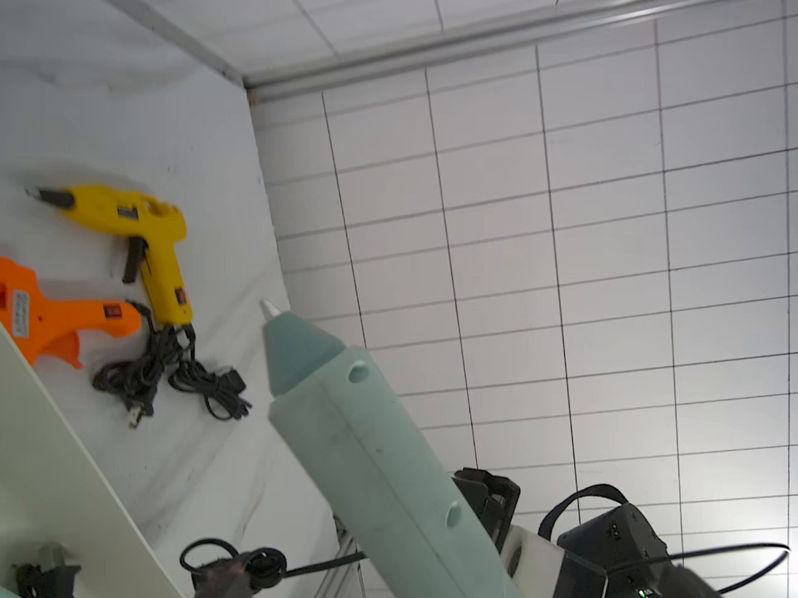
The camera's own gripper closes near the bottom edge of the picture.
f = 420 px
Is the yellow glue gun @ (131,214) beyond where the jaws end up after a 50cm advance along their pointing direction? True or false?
False.
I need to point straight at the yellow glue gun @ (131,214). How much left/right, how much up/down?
Left 27.0cm / up 2.1cm.
